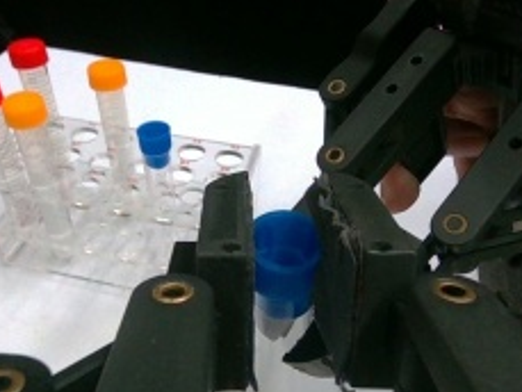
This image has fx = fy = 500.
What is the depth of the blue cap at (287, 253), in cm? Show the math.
Actual size ≈ 2.1 cm
Edges: (285, 210), (290, 317)
Apparent size = √((290 - 285)² + (317 - 210)²) = 107 px
Depth = focal length × actual size / apparent size = 500 × 2.1 / 107 = 9.8 cm
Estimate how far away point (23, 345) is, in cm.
28.0
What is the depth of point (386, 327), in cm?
7.5
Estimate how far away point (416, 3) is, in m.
0.142
